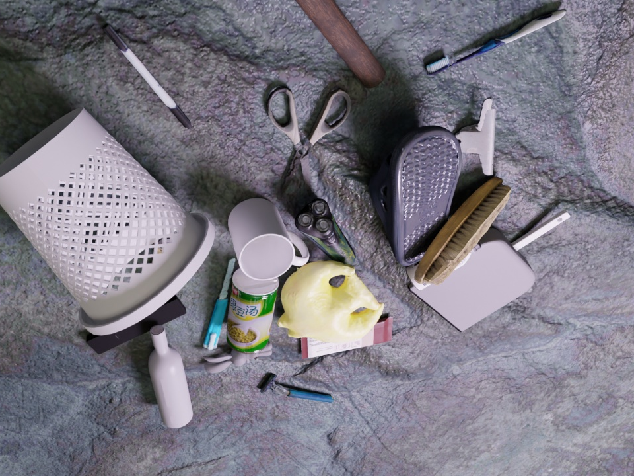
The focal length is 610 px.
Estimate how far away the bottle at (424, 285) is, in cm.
93.0
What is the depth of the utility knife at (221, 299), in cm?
91.4
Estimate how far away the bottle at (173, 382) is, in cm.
94.5
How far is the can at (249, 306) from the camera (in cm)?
89.5
